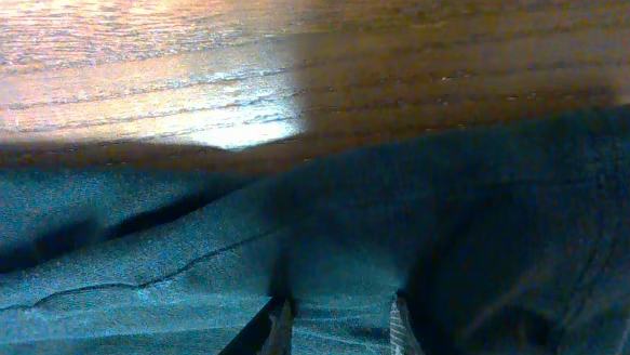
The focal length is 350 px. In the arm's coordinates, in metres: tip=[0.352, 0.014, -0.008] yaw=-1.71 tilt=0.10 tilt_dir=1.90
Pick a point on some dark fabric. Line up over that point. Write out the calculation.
Dark fabric: at (514, 221)
Where the gripper would land: (342, 314)
Gap right in the picture ≈ 0.039 m
Gap up in the picture ≈ 0.034 m
Picture right, in the arm's axes = (cos(yaw), sin(yaw)) = (cos(-1.71), sin(-1.71)) = (-0.139, -0.990)
Picture up, in the arm's axes = (-sin(yaw), cos(yaw)) = (0.990, -0.139)
Move = gap right · picture right + gap up · picture up = 0.039 · (-0.139, -0.990) + 0.034 · (0.990, -0.139) = (0.028, -0.043) m
Goal = tip + move = (0.352, 0.014) + (0.028, -0.043) = (0.380, -0.029) m
Length of the move = √(0.028² + (-0.043)²) = 0.051 m
Lined up to begin with (within 0.02 m)? 0.051 ≥ 0.02, so no
